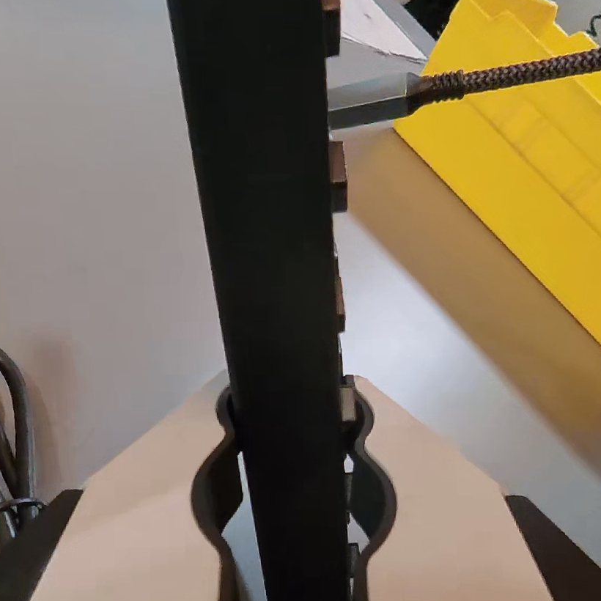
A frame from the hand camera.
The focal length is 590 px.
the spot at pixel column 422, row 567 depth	74 millimetres
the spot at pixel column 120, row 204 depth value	256 millimetres
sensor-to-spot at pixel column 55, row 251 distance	218 millimetres
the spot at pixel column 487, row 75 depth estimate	195 millimetres
